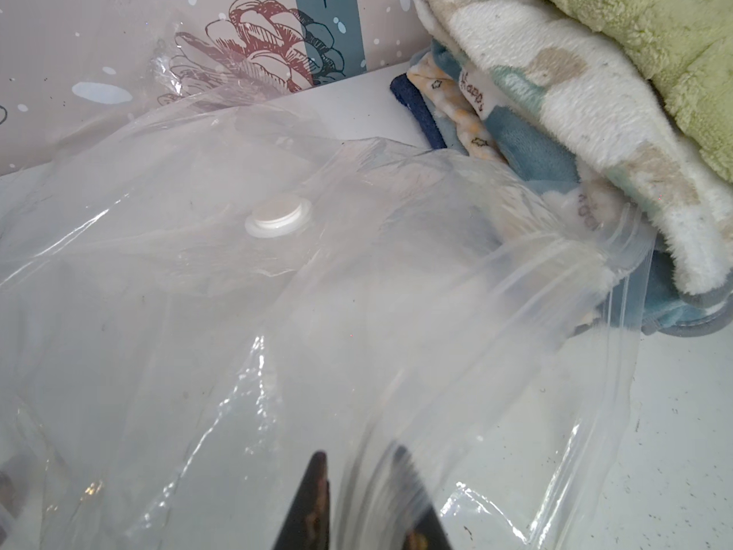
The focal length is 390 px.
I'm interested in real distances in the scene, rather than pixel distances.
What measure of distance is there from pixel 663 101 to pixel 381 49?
0.428 meters

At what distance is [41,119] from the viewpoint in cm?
48.3

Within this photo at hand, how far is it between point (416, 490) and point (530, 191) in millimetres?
282

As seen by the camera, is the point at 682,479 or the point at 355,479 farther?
the point at 682,479

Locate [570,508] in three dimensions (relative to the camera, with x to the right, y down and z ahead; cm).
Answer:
(14.0, 14.9, 28.3)

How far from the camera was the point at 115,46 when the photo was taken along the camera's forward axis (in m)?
0.457

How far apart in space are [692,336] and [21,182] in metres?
0.743

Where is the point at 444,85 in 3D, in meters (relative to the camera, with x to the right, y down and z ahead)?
(0.086, -0.197, 0.417)

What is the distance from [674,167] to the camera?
0.762 ft

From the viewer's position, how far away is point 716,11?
9.67 inches

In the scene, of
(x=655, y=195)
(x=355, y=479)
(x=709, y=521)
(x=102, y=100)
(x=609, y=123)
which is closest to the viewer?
(x=355, y=479)

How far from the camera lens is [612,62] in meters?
0.270

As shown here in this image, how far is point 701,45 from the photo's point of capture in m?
0.248

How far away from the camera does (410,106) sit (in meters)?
0.485

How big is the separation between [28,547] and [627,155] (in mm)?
480

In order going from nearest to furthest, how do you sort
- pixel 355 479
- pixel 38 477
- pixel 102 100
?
pixel 355 479
pixel 38 477
pixel 102 100

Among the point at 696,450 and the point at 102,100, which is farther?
the point at 102,100

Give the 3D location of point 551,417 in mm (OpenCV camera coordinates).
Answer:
(142, 101, 311)

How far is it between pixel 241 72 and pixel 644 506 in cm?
61.3

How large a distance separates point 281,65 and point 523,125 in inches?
15.15

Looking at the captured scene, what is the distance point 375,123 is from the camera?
1.615 feet

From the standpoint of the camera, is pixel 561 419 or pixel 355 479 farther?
pixel 561 419

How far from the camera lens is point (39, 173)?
18.84 inches
